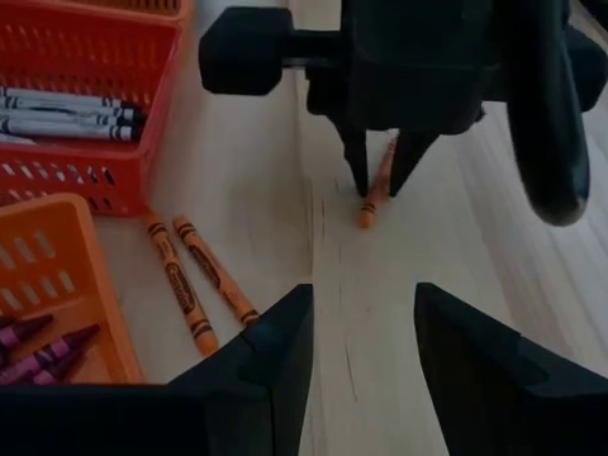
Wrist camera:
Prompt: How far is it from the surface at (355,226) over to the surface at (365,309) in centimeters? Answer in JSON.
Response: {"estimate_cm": 5.4}

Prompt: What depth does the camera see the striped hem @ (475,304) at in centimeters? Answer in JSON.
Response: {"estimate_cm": null}

